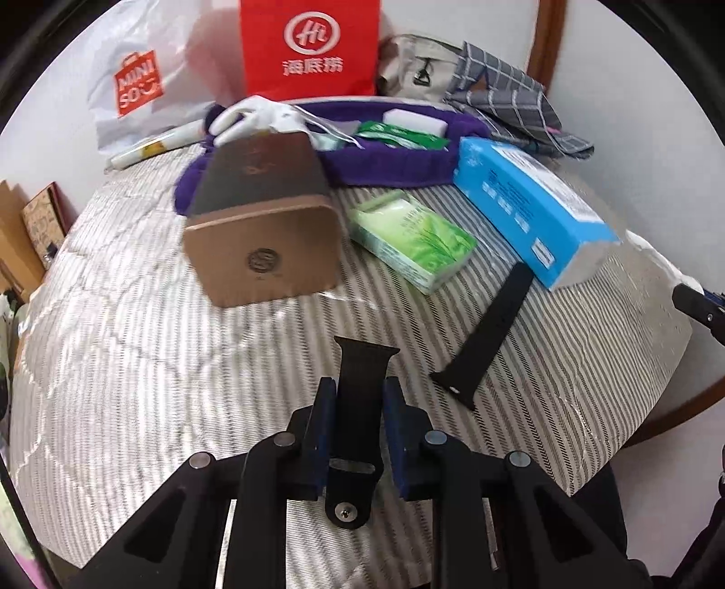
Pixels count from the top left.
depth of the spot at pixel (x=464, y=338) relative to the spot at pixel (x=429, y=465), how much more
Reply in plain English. That's about 9.3 centimetres.
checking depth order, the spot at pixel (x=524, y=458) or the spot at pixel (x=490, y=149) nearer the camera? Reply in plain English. The spot at pixel (x=524, y=458) is in front.
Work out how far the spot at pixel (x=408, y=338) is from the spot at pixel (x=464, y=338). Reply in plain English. The distance is about 3.6 centimetres.
